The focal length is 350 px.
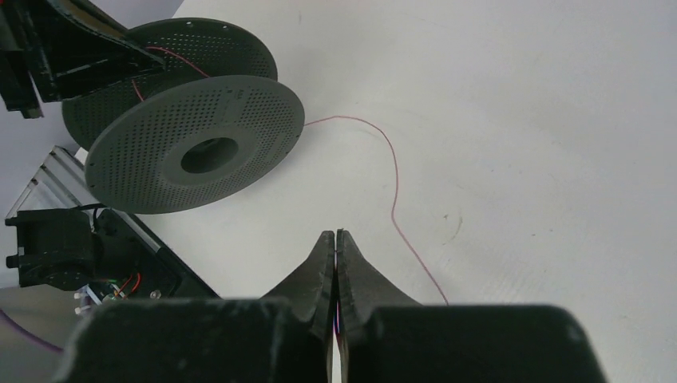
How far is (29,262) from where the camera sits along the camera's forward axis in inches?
14.43

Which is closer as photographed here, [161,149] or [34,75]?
[34,75]

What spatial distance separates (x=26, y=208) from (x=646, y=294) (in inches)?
35.18

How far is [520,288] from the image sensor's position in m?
0.335

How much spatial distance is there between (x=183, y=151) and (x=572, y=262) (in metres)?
0.369

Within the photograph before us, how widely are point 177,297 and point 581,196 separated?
1.619 feet

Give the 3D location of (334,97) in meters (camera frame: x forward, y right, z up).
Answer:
(0.462, -0.006, 0.130)

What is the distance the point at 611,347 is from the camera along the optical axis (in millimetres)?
300

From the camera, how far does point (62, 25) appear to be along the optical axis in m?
0.206

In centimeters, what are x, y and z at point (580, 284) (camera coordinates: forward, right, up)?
(31.9, 22.6, -8.4)

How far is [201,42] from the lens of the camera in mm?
290

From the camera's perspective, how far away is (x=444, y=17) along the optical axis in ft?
1.445

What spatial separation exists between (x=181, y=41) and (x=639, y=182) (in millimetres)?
434

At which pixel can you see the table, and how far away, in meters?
[495,159], 0.374 meters

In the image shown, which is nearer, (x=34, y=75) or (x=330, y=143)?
(x=34, y=75)

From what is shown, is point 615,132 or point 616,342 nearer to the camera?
point 616,342

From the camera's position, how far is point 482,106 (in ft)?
1.293

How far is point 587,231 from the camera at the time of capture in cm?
32.9
